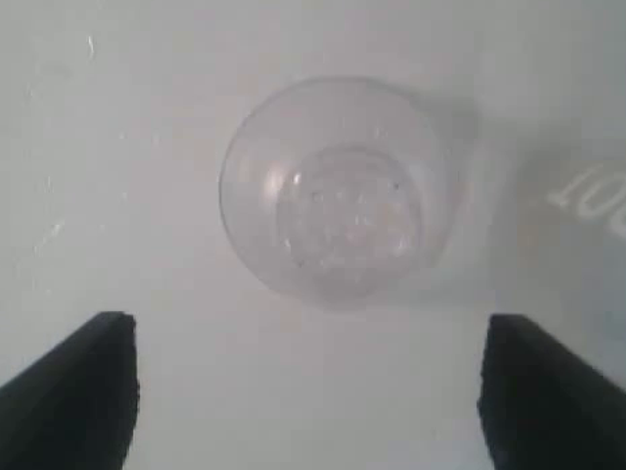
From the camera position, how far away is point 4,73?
239 millimetres

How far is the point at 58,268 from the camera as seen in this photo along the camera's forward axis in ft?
0.842

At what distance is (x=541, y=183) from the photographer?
265 mm

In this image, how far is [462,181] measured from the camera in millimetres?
260

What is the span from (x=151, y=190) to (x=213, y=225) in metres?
0.028

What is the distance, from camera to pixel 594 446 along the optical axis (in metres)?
0.082

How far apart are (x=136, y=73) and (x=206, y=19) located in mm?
33

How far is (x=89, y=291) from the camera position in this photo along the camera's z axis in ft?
0.849

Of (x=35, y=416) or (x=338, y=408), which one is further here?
(x=338, y=408)

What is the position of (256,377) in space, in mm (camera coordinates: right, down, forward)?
(-22, 56, 269)

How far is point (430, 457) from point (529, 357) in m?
0.190

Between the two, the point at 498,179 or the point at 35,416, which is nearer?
the point at 35,416

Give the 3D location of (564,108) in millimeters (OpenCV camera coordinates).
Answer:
(98, -49, 257)

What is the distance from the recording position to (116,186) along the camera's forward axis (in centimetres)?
25.4

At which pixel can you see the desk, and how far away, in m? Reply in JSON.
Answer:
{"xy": [74, 82], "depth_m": 0.243}

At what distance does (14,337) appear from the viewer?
10.23 inches

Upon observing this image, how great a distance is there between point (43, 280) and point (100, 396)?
17.1cm
